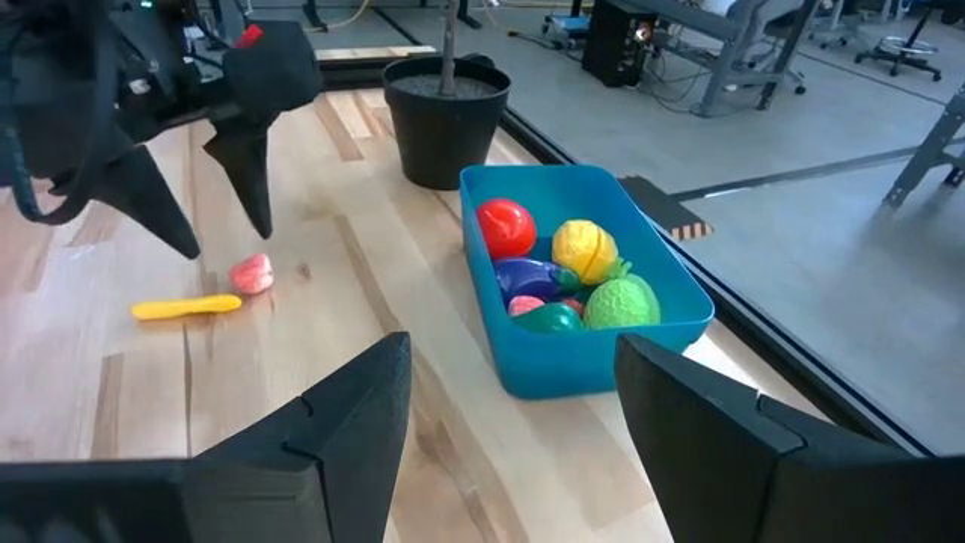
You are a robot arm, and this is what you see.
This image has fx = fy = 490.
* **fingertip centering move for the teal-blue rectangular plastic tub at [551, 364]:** Right: 1.2 inches and down: 3.6 inches
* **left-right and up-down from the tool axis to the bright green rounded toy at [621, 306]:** Right: 3.1 inches and down: 3.0 inches
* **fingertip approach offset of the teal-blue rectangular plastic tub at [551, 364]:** 5.7 inches
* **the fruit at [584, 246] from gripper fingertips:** 10.5 inches
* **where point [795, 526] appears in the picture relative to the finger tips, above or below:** Below
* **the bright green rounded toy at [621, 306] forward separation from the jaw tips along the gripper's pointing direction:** 7.3 inches
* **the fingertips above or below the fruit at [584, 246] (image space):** Below
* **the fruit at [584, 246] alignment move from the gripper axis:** Right: 2.6 inches and down: 2.2 inches
